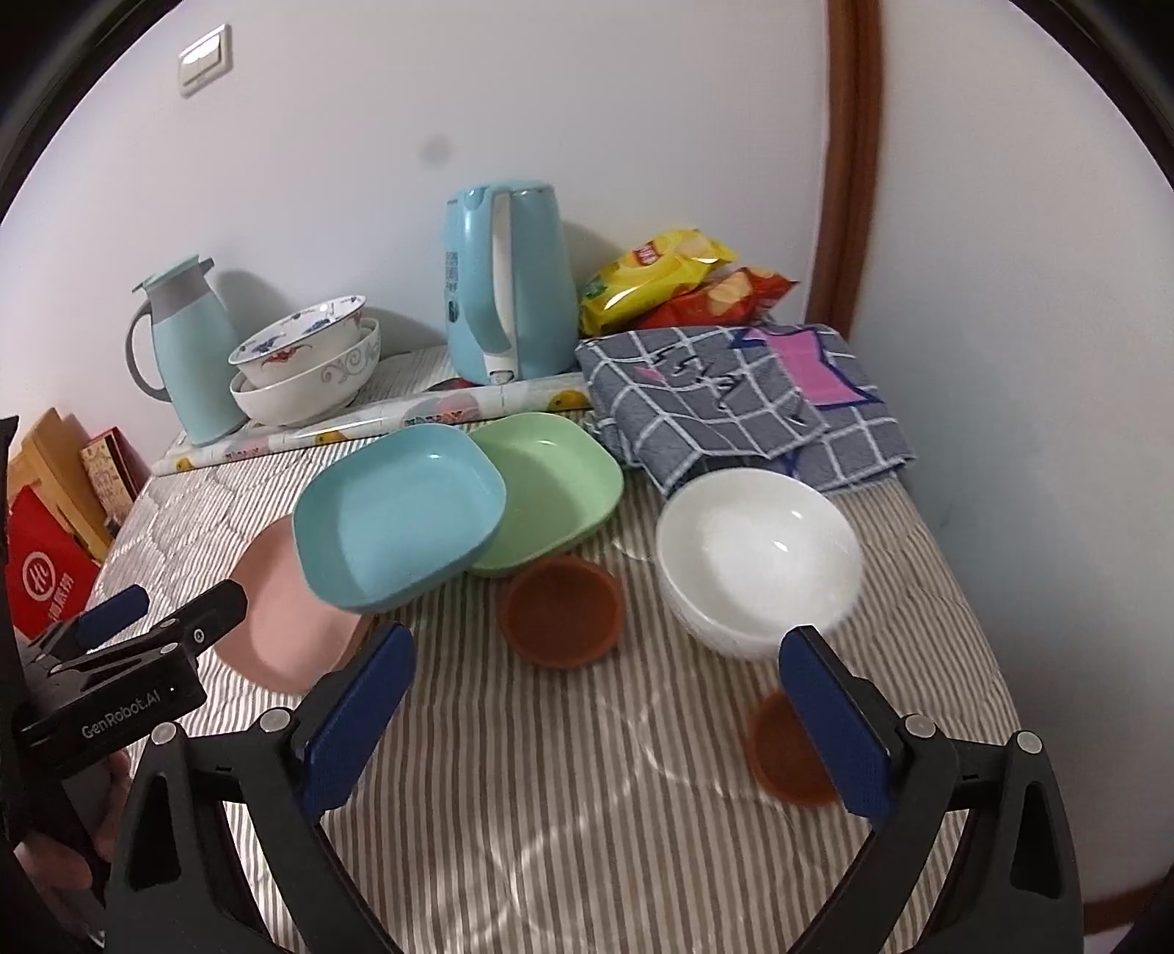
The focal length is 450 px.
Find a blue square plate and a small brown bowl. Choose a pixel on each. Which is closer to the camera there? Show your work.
Blue square plate: at (409, 508), depth ≈ 29.3 cm
Small brown bowl: at (560, 614), depth ≈ 26.0 cm
Compare the depths: 26.0 < 29.3
Closer: small brown bowl
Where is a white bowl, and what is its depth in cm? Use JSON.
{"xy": [299, 398], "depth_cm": 37.0}
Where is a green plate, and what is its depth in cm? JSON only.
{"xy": [564, 485], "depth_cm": 35.2}
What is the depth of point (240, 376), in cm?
40.1
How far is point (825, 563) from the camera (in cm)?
24.5
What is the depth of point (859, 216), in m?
0.42
